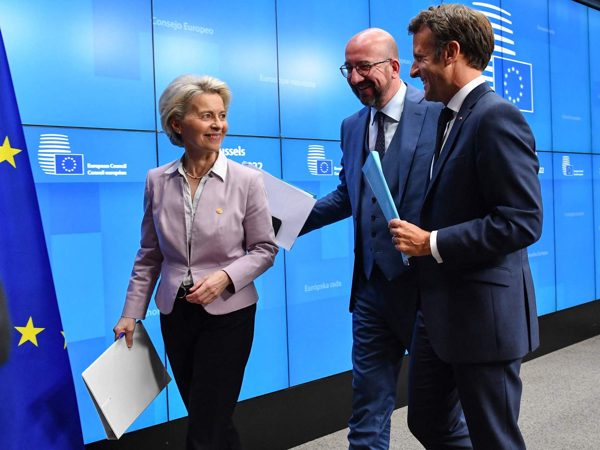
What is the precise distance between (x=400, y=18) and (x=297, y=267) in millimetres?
2082

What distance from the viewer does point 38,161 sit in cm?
244

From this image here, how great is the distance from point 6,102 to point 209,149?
2.50ft

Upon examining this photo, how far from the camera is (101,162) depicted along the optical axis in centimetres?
265

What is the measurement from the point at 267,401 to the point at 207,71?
1.93m

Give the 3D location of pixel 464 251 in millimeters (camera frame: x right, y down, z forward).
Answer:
(478, 76, 1612)

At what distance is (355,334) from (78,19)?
1.91 metres

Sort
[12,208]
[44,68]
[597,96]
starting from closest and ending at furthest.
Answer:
[12,208] → [44,68] → [597,96]

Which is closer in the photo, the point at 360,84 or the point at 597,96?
the point at 360,84

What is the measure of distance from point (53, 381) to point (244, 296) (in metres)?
0.77

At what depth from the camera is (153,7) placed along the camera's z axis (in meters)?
2.83

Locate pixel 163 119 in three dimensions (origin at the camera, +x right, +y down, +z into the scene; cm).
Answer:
(-51, -40, 206)

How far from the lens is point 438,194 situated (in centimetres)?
174

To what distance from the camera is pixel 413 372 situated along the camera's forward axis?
1945 millimetres

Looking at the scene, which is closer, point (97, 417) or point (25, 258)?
point (25, 258)

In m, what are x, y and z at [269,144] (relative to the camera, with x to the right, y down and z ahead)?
(-0.18, -0.49, 3.34)

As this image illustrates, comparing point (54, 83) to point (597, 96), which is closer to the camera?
point (54, 83)

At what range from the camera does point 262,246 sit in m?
2.09

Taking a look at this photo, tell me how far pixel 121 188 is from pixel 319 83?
1562 mm

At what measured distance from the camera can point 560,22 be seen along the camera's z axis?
562 centimetres

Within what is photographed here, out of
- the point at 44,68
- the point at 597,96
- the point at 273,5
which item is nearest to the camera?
the point at 44,68

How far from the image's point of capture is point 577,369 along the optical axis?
466 cm

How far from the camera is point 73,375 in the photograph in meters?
2.50
